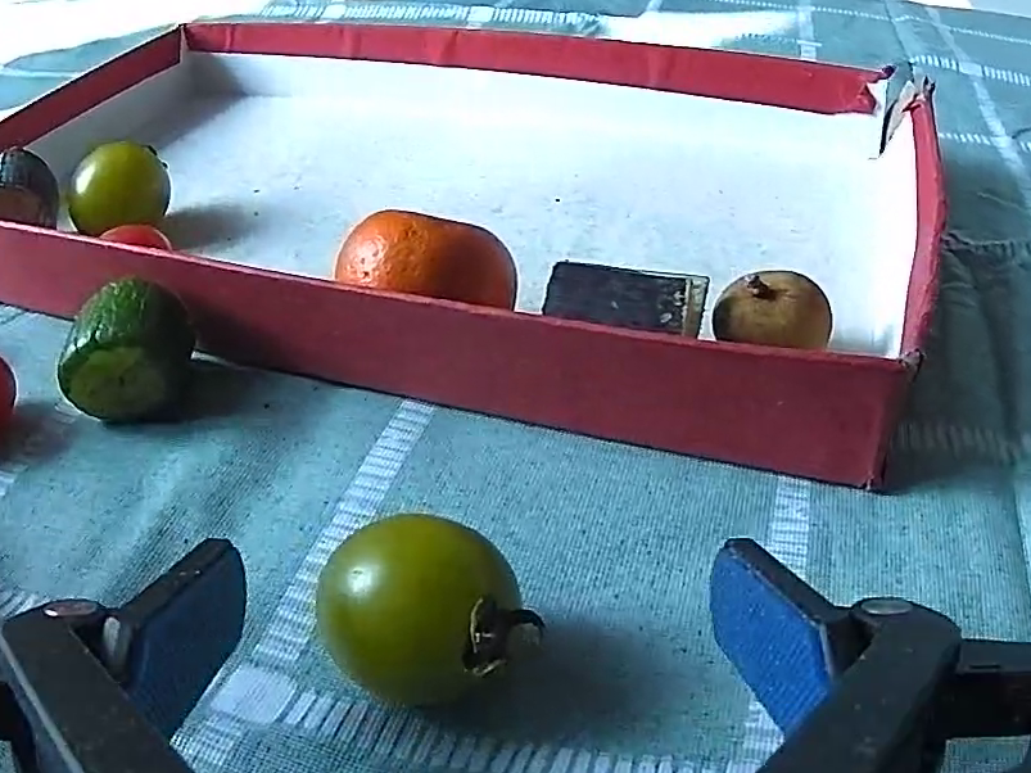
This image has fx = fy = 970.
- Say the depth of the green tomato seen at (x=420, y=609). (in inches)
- 6 in
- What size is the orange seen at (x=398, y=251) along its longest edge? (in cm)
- 4 cm
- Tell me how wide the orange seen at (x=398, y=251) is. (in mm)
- 19 mm
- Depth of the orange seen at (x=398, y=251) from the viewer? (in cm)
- 22 cm
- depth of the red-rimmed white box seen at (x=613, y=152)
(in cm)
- 35 cm
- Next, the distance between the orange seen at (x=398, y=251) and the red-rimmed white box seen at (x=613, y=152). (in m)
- 0.15 m
